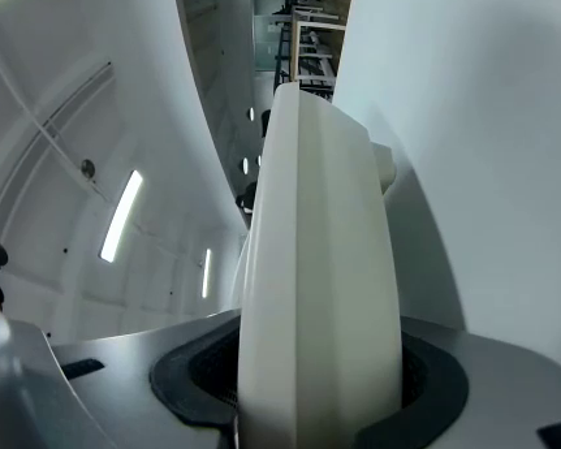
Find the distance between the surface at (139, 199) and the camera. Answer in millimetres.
Close to 3281 mm.
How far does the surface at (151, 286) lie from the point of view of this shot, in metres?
About 3.636 m from the camera.
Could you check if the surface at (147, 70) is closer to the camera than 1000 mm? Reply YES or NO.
NO
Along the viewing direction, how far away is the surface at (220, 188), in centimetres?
Roughly 442.7 cm from the viewpoint.
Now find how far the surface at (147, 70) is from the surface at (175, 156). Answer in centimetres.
It comes to 170.4 cm.
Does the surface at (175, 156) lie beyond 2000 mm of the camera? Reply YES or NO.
YES
